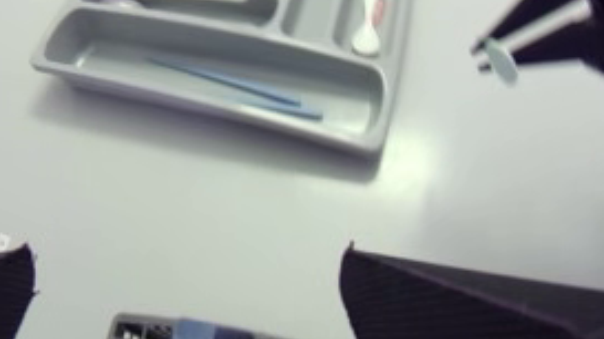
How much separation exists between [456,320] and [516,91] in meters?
0.456

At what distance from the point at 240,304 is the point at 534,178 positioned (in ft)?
0.936

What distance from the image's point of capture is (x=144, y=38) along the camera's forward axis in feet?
1.652

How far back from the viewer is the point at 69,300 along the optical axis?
0.400m

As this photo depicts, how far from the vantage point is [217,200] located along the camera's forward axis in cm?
43.9

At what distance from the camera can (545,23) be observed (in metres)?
0.505

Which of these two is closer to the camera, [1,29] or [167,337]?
[167,337]

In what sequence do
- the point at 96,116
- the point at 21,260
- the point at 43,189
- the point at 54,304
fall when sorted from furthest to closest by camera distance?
the point at 96,116 > the point at 43,189 > the point at 54,304 > the point at 21,260

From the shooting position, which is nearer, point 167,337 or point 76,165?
point 167,337

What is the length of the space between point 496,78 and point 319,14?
0.644 feet

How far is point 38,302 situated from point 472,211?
393 millimetres

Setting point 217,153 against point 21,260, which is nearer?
point 21,260

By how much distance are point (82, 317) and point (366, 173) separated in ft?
0.911

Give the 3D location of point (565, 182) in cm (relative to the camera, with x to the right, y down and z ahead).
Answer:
(25.1, 1.6, 42.8)

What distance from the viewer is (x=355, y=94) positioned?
47.5 centimetres

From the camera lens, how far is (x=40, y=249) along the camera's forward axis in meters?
0.422

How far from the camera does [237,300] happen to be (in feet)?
1.308

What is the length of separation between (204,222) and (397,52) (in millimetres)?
236

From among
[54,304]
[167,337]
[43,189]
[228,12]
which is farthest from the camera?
[228,12]

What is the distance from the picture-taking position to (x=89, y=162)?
461 mm

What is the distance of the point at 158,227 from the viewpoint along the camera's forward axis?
16.89 inches

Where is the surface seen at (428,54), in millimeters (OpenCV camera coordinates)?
(133, -114, 496)

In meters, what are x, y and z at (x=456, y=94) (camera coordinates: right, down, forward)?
(0.154, -0.070, 0.474)
